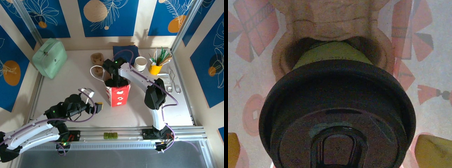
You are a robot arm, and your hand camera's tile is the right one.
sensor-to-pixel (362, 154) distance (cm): 9.5
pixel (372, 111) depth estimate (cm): 8.3
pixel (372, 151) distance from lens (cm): 9.6
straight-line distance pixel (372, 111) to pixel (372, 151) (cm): 2.6
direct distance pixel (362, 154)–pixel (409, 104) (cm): 3.5
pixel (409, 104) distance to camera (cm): 9.6
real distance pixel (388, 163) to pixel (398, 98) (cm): 3.6
